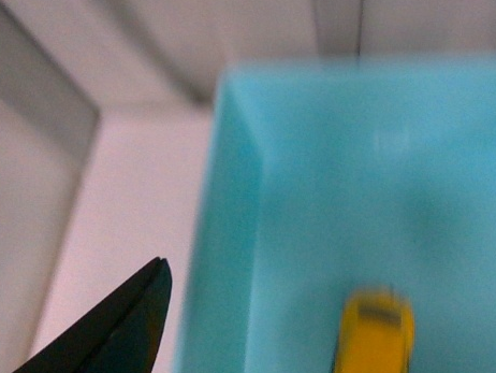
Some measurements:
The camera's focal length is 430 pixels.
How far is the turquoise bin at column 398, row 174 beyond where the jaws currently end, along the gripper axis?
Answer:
224 millimeters
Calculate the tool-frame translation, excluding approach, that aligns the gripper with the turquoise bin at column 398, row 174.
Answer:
Right: 78 millimeters / down: 108 millimeters
